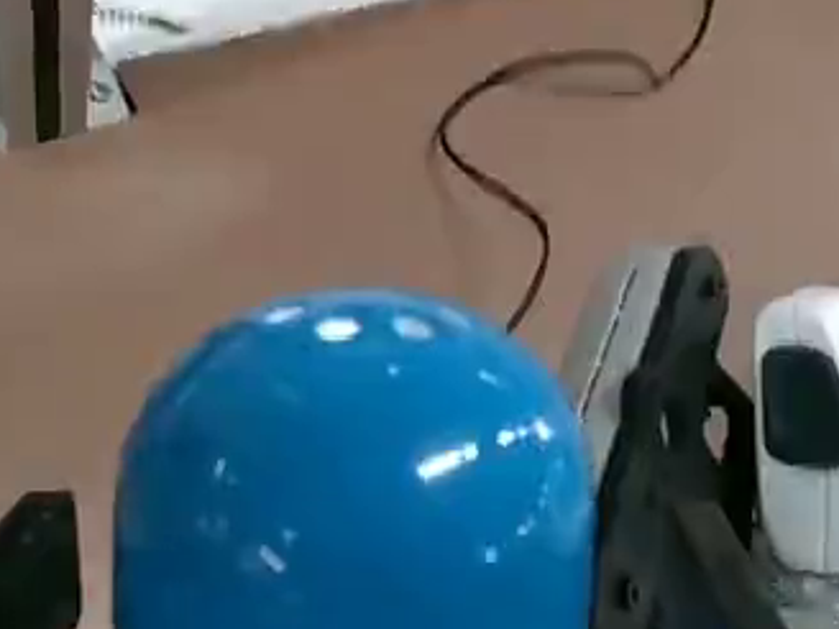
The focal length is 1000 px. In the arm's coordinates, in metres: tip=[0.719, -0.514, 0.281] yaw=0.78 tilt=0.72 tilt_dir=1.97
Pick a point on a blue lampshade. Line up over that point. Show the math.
Blue lampshade: pixel (351, 561)
Going straight down, the gripper lands at: (376, 509)
Error right in the image ~ -0.013 m
Error up in the image ~ -0.016 m
Image right, in the arm's axes = (cos(yaw), sin(yaw)) = (cos(0.78), sin(0.78)) = (0.711, 0.703)
Image up, in the arm's axes = (-sin(yaw), cos(yaw)) = (-0.703, 0.711)
Move = error right * image right + error up * image up = -0.013 * (0.711, 0.703) + (-0.016) * (-0.703, 0.711) = (0.002, -0.021) m
Goal = tip + move = (0.719, -0.514) + (0.002, -0.021) = (0.721, -0.535) m
Length of the move = sqrt(0.002**2 + (-0.021)**2) = 0.021 m
Lined up to begin with (within 0.02 m)? 0.021 >= 0.02, so no
